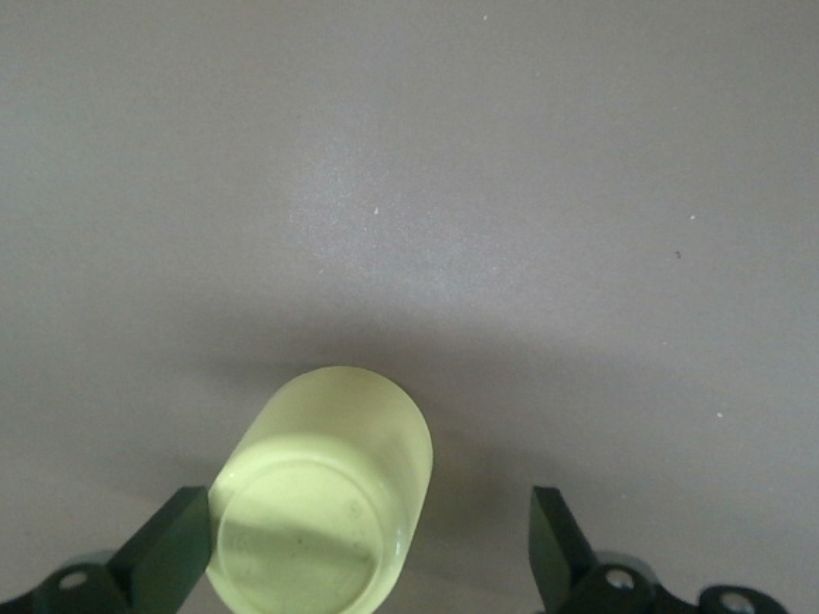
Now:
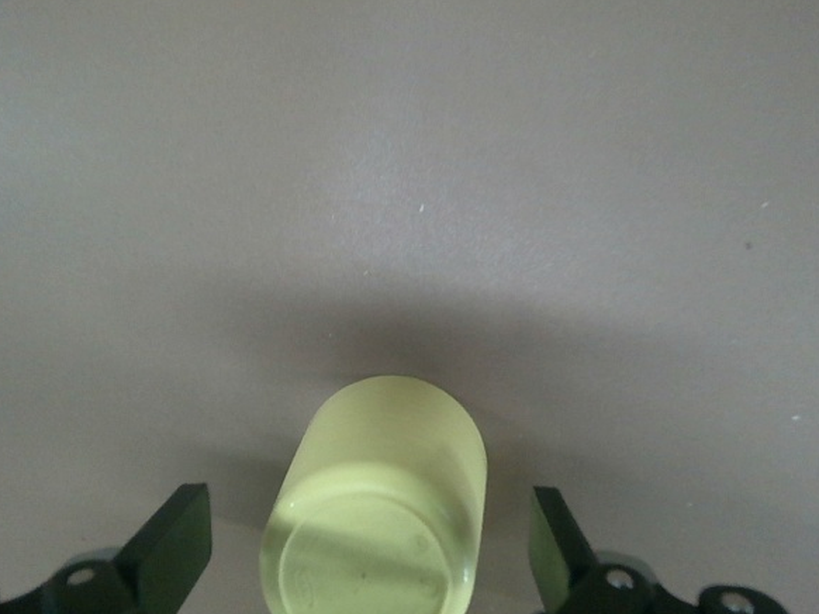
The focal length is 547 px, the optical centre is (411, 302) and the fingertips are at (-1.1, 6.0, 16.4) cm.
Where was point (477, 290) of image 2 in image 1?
[427, 291]
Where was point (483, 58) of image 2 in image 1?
[437, 72]
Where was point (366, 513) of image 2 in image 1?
[305, 479]
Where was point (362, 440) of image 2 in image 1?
[307, 416]
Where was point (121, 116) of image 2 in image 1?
[85, 114]
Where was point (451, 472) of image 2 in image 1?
[391, 449]
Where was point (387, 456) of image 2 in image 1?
[330, 430]
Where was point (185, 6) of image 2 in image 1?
[152, 10]
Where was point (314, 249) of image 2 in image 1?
[271, 247]
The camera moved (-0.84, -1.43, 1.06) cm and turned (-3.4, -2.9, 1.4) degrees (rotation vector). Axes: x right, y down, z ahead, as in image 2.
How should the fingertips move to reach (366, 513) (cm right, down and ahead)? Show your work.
Match in image 1: (305, 479)
Lens distortion: small
Without the rotation = (305, 479) rotated by (3.4, 2.9, -1.4) degrees = (339, 445)
Disparity in y = 445 − 513 = -68 px
Pixels from centre = 445 − 302 = 143 px
Depth = (focal length × move down − pixels from centre × move ahead) / disparity = (547 × (-1.43) − 143 × 1.06) / (-68) = (-782.21 − 151.58) / (-68) = -933.79 / (-68) = 13.7 cm
Right of the camera = (x − centre x) × depth / focal length = (366 − 411) × 13.7 / 547 = -1.1 cm
Down from the camera = (y − centre y) × depth / focal length = (513 − 302) × 13.7 / 547 = 5.3 cm
Offset = (right, down, depth) − fingertips = (-1.1, 5.3, 13.7) − (-1.1, 6.0, 16.4) = (0.0, -0.7, -2.7) cm
Is that point where the fingertips would close? maybe
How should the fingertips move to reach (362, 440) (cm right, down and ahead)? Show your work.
Match in image 1: (307, 416)
Lens distortion: small
Without the rotation = (307, 416) rotated by (3.4, 2.9, -1.4) degrees = (339, 384)
Disparity in y = 384 − 440 = -56 px
Pixels from centre = 384 − 302 = 82 px
Depth = (focal length × move down − pixels from centre × move ahead) / disparity = (547 × (-1.43) − 82 × 1.06) / (-56) = (-782.21 − 86.92) / (-56) = -869.13 / (-56) = 15.5 cm
Right of the camera = (x − centre x) × depth / focal length = (362 − 411) × 15.5 / 547 = -1.4 cm
Down from the camera = (y − centre y) × depth / focal length = (440 − 302) × 15.5 / 547 = 3.9 cm
Offset = (right, down, depth) − fingertips = (-1.4, 3.9, 15.5) − (-1.1, 6.0, 16.4) = (-0.3, -2.1, -0.9) cm
Is that point where the fingertips would close? no
